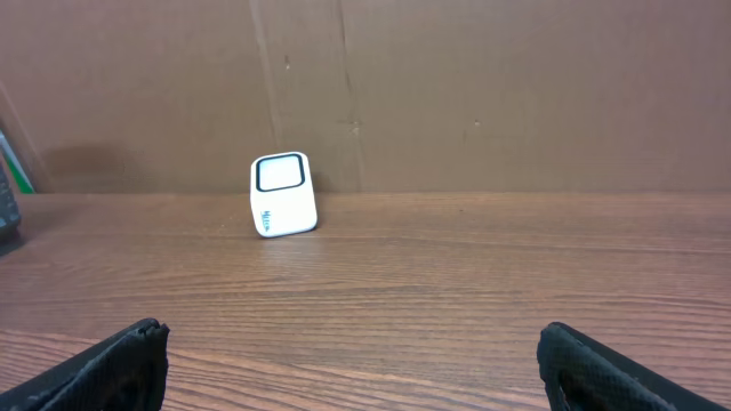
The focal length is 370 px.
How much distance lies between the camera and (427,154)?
603mm

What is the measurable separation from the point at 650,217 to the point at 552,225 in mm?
127

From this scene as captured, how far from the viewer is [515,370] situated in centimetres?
29.5

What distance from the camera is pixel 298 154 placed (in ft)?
1.94

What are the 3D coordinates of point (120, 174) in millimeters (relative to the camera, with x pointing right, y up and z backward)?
(-518, 64, -789)

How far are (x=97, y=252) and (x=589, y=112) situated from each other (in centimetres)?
74.8

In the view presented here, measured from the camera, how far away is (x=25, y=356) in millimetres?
367

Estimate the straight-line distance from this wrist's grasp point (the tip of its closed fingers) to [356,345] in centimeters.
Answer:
25.9

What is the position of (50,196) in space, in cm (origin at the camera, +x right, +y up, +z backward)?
(-69.8, 1.6, -82.2)

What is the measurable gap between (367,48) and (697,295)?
19.34 inches

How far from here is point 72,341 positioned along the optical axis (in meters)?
0.38

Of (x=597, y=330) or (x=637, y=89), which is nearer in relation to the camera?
(x=597, y=330)

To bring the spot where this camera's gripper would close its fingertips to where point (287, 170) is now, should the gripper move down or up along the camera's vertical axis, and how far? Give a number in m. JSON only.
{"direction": "up", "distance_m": 0.085}

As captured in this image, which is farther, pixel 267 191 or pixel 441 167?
pixel 441 167

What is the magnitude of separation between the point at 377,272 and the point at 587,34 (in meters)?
0.41

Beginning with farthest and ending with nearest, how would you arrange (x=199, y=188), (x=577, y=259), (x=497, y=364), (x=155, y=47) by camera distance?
(x=199, y=188), (x=155, y=47), (x=577, y=259), (x=497, y=364)

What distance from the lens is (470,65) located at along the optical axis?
1.742ft

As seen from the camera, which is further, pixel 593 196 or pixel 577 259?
pixel 593 196

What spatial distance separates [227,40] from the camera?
1.971 ft

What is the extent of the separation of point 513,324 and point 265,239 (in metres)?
0.35

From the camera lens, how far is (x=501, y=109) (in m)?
0.55

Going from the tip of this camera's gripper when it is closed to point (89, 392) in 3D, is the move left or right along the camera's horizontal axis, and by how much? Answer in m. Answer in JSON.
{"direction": "left", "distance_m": 0.051}

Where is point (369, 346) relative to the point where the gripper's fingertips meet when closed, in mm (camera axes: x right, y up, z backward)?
(7, -94, -240)

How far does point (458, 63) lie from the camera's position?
0.53 metres

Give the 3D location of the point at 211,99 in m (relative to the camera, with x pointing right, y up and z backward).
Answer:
(-0.267, 0.185, -0.656)

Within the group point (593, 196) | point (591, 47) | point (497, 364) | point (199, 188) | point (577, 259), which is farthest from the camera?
point (199, 188)

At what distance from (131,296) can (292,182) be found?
24.8 cm
